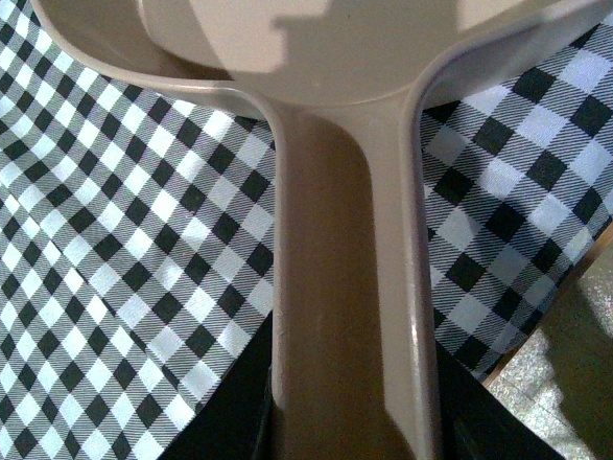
Can you tell me which is farther away, point (104, 407) or point (590, 226)? -> point (104, 407)
Can you tell me which is farther away, point (560, 262) or point (49, 389)? -> point (49, 389)
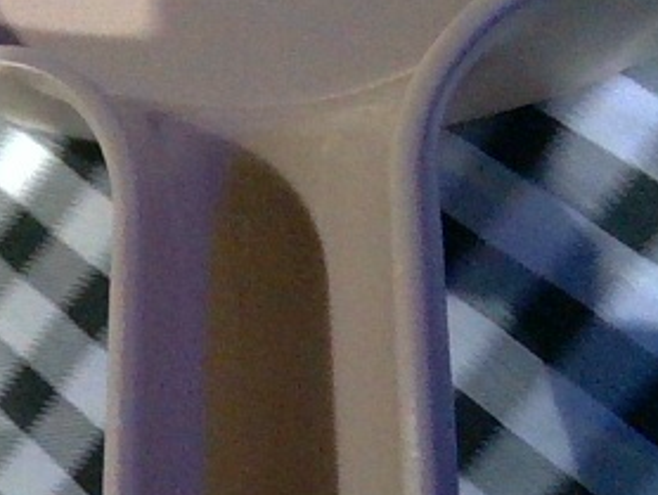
Can you tell me which is farther away, point (266, 124) or point (479, 299)? -> point (479, 299)
Can you tell me which is farther away, point (334, 316) or point (60, 470)? -> point (60, 470)
